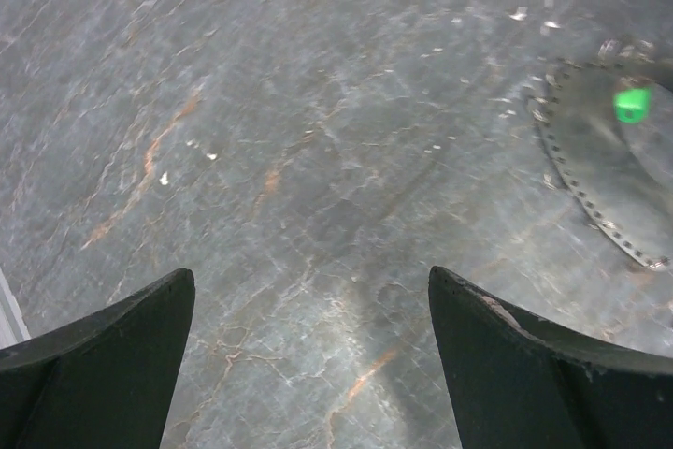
Input: Edge to edge, how wide is the green key? (Unit: millimetres)
Output: 24
Input: Please tell me the depth of the green key as seen from the camera. (Unit: millimetres)
Output: 293
